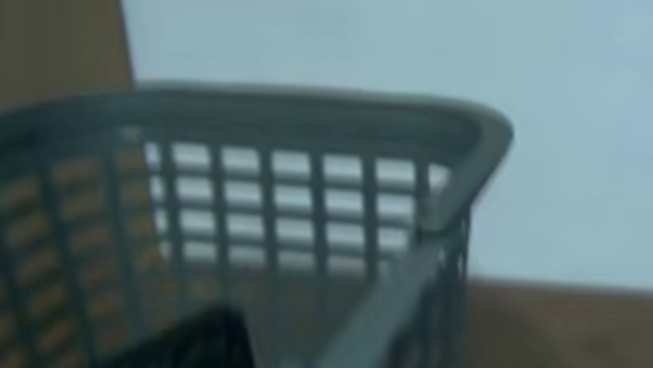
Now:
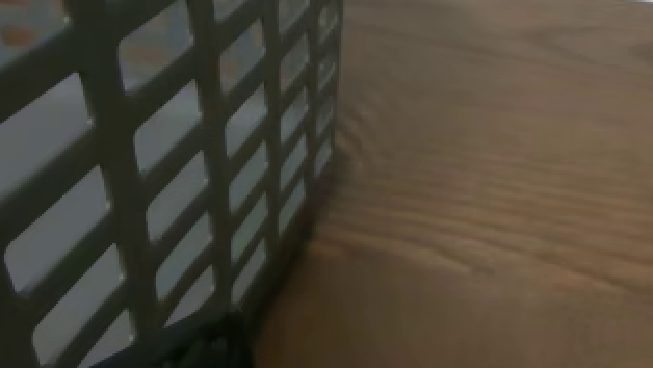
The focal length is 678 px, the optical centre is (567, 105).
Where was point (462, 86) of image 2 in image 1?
out of view
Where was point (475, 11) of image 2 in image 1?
[541, 319]
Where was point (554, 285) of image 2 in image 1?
out of view
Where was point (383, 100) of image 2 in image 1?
out of view
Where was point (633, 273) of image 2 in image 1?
out of view
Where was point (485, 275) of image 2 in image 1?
out of view
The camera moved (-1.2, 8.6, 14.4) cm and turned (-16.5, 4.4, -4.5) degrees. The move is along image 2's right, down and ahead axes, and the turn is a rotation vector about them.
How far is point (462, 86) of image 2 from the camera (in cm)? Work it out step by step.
Same point in image 1: out of view, so can't triangulate
Depth by eye ≈ 45.7 cm
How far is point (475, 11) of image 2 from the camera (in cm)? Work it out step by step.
Same point in image 1: (541, 319)
Lens distortion: small
With the camera's turn undone = (541, 319) rotated by (16.5, -4.4, 4.5) degrees = (482, 113)
Disparity in y = 113 - 11 = 102 px
Pixels from centre = 113 - 105 = 8 px
Depth = (focal length * move down - pixels from centre * move ahead) / disparity = (678 * 8.6 - 8 * 14.4) / 102 = (5830.8 - 115.2) / 102 = 5715.6 / 102 = 56.0 cm
